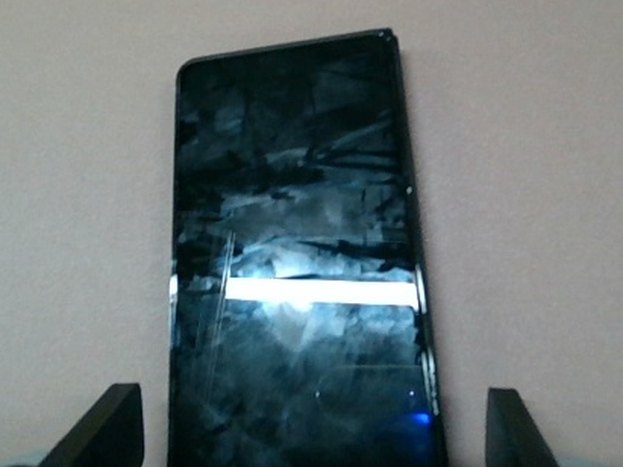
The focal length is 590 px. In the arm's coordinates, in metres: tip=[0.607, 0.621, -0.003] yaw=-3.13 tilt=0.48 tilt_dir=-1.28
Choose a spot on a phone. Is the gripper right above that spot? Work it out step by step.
Phone: at (309, 445)
Spot straight below the gripper: (320, 402)
Gap right in the picture ≈ 0.000 m
Gap up in the picture ≈ -0.010 m
Picture right, in the arm's axes = (cos(yaw), sin(yaw)) = (cos(-3.13), sin(-3.13)) = (-1.000, -0.012)
Picture up, in the arm's axes = (-sin(yaw), cos(yaw)) = (0.012, -1.000)
Move = gap right * picture right + gap up * picture up = 0.000 * (-1.000, -0.012) + (-0.010) * (0.012, -1.000) = (0.000, 0.010) m
Goal = tip + move = (0.607, 0.621) + (0.000, 0.010) = (0.607, 0.631) m
Length of the move = sqrt(0.000^2 + 0.010^2) = 0.010 m
Lined up (within 0.02 m)? 0.010 < 0.02, so yes
